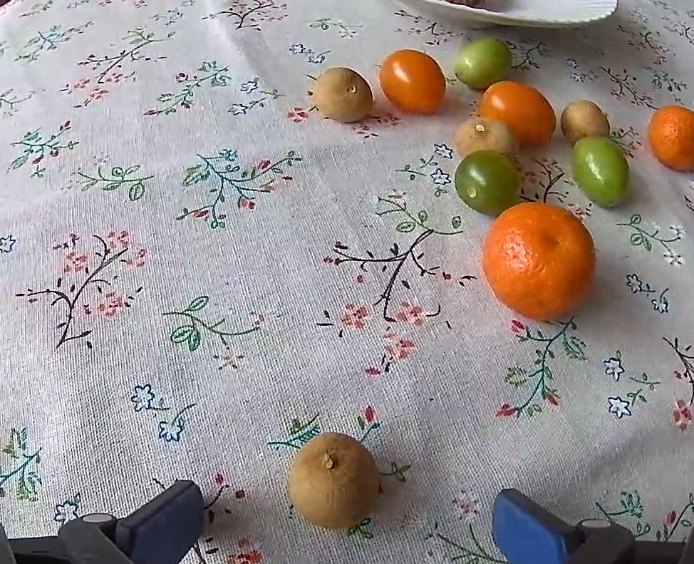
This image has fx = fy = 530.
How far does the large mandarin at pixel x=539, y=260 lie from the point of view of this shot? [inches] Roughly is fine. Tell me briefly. Somewhere near 6 inches.
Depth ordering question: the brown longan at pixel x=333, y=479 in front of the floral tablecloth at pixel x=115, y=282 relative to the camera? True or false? true
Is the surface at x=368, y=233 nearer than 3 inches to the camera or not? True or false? false
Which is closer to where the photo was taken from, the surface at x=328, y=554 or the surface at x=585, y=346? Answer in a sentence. It looks like the surface at x=328, y=554 is nearer.
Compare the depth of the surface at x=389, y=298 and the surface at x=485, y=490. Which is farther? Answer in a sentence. The surface at x=389, y=298 sits farther back.
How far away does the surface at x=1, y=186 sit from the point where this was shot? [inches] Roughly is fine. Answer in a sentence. The depth is 8 inches.
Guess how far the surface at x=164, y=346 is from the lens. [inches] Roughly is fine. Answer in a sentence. I'd estimate 7 inches.
